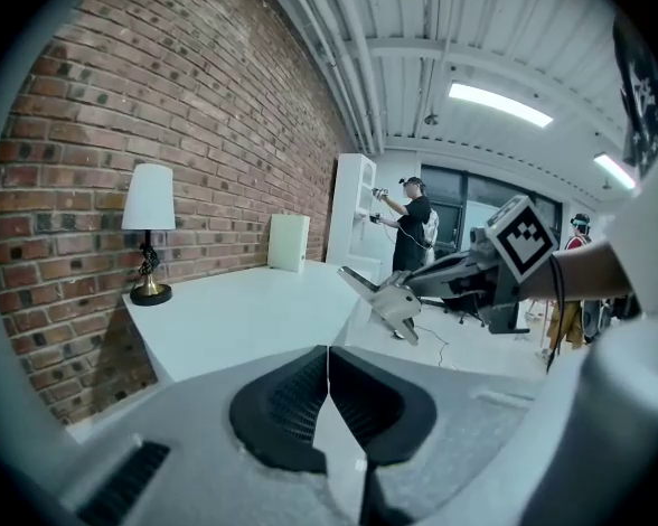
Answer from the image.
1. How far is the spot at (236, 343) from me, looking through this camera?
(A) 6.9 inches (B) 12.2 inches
B
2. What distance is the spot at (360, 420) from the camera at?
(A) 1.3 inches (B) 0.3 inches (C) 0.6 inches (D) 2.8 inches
D
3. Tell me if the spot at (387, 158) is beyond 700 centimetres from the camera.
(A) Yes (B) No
B
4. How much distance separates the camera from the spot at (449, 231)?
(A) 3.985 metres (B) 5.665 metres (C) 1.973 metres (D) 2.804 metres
D
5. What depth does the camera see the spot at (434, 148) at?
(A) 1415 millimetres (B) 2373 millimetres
B
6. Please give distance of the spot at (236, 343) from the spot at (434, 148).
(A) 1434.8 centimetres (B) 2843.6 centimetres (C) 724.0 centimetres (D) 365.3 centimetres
D
